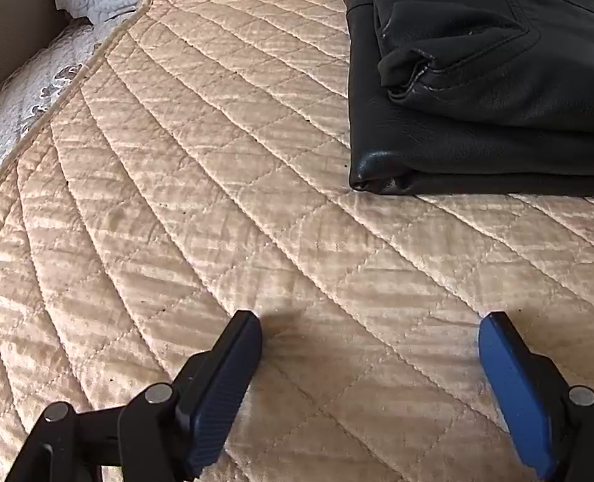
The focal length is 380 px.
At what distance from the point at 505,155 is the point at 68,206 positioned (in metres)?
0.19

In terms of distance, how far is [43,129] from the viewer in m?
0.20

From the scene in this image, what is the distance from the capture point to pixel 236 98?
197 millimetres

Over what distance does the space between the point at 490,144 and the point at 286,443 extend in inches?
4.84

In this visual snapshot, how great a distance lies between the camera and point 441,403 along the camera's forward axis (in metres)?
0.09

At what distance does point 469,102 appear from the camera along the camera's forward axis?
11.7 cm

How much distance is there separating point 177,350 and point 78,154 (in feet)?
0.42

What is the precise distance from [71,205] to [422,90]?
15.5 centimetres

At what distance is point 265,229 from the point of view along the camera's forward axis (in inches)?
5.48

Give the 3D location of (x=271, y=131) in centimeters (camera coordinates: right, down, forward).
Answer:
(-1.3, -5.2, 17.6)

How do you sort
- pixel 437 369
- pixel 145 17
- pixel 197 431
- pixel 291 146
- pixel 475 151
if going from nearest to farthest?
pixel 197 431, pixel 437 369, pixel 475 151, pixel 291 146, pixel 145 17

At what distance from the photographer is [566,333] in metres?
0.10

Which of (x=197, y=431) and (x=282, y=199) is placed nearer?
(x=197, y=431)

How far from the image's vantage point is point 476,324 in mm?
108

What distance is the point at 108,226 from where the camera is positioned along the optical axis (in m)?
0.14

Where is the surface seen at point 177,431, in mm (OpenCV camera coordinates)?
(-27, 40, 71)

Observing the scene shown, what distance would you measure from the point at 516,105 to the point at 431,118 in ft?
0.11

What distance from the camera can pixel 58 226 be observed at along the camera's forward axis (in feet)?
0.48

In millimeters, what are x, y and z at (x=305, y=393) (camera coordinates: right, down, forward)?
(1, 42, 101)

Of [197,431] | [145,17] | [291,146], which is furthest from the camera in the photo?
[145,17]

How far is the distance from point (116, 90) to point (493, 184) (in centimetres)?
22.6

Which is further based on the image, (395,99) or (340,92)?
(340,92)
